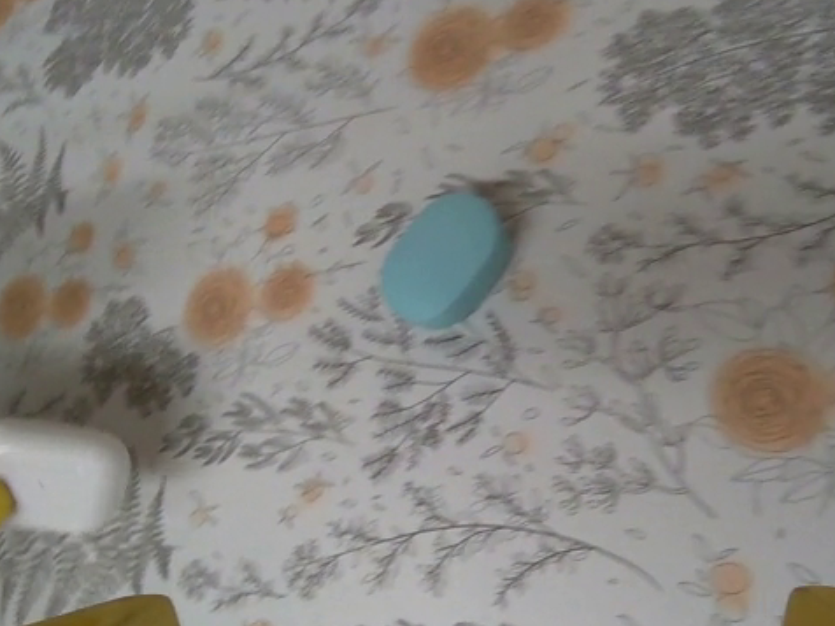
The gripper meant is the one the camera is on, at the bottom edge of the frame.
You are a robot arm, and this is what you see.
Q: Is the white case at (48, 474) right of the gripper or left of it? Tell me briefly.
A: The white case at (48, 474) lies to the gripper's left.
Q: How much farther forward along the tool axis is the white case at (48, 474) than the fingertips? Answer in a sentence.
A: The axial distance from the jaws to the white case at (48, 474) is 16.1 cm.
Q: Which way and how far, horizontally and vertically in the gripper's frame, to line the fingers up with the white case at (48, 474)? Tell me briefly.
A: Move 17.2 cm to the left and 8.5 cm down.
